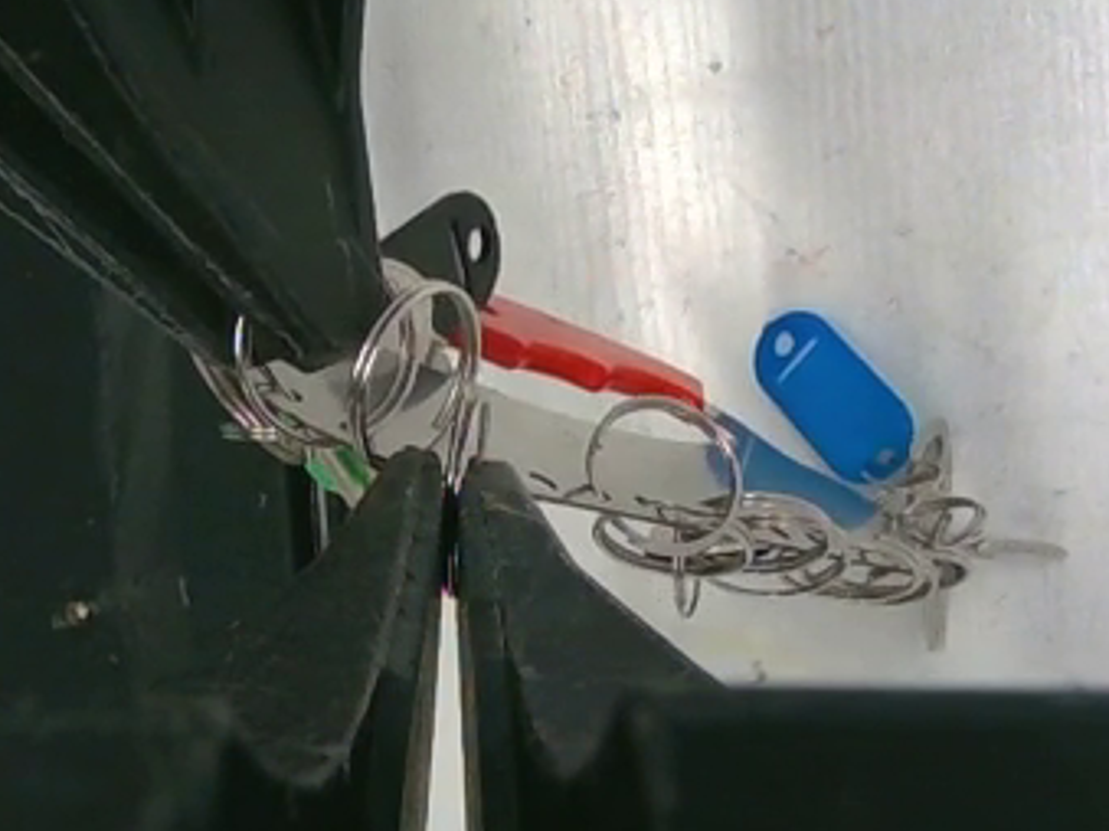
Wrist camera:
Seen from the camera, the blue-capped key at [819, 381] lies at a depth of 29.9 cm.
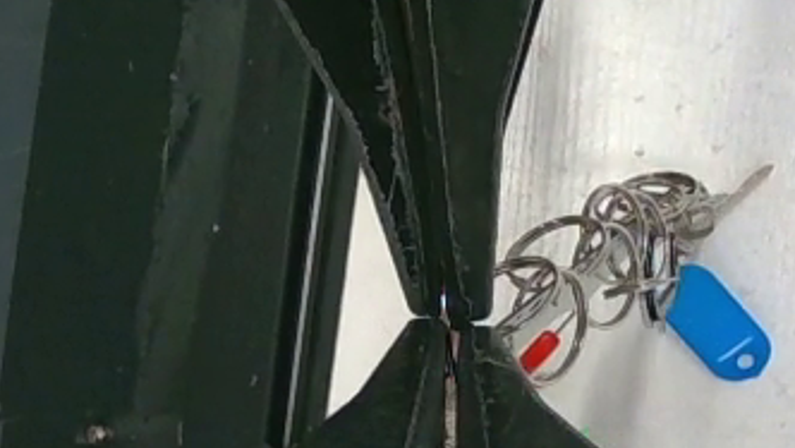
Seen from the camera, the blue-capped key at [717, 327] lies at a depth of 31.5 cm.
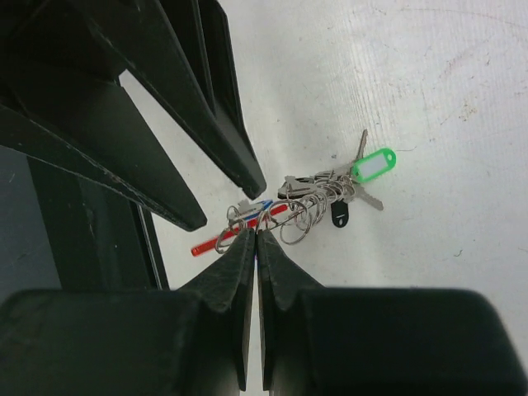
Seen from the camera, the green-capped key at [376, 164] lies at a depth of 31.8 cm.
